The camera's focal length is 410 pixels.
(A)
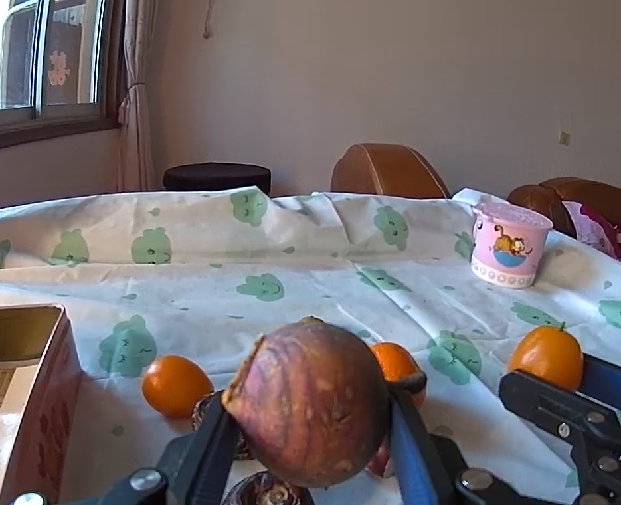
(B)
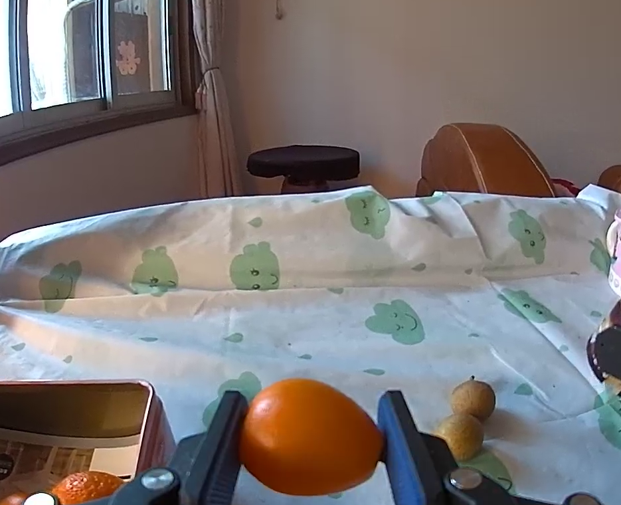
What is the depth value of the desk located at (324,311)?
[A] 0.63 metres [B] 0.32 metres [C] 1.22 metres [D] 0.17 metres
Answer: B
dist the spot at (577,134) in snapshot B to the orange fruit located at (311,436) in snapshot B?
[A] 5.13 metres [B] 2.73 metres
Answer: B
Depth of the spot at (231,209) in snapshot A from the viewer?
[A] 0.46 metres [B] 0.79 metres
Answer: A
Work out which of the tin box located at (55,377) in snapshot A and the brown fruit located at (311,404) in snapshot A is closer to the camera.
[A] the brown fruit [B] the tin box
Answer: A
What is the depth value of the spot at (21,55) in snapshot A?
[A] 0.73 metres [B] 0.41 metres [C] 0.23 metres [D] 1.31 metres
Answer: D
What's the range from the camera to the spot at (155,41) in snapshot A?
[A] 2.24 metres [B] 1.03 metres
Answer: A
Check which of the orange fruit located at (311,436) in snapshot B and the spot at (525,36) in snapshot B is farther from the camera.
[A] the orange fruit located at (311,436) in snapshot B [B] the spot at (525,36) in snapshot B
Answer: B
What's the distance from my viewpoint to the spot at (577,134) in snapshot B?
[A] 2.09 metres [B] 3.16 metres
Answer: A
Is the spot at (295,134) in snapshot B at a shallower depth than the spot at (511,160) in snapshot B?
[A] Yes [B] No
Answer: B
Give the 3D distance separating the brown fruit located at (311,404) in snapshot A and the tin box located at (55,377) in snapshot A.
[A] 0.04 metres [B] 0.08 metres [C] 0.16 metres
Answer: C
